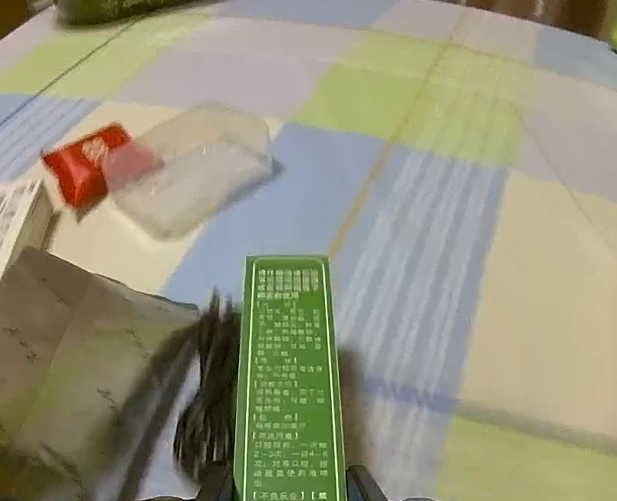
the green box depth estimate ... 12.7 centimetres
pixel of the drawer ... not in this picture
